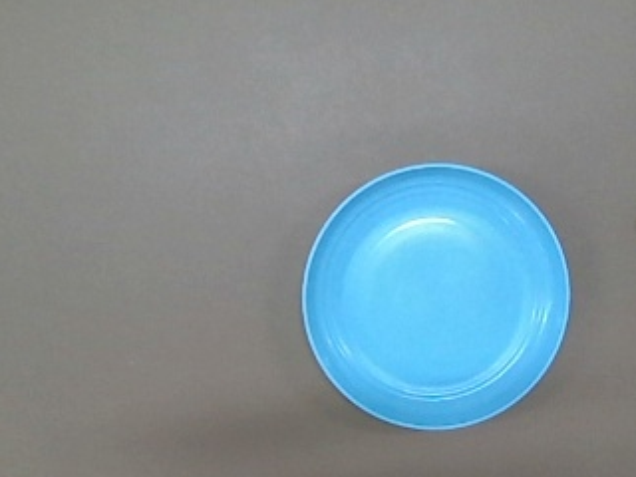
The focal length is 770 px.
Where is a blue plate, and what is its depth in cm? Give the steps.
Location: (438, 273)
Endpoints: (303, 296), (569, 296)
Size in the image = 569 − 303 = 266 px
Real size ≈ 19.7 cm
Depth = focal length × real size / size in the image = 770 × 19.7 / 266 = 57.0 cm
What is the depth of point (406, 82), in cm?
56.8
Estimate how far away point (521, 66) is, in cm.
56.7
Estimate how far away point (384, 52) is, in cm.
56.5
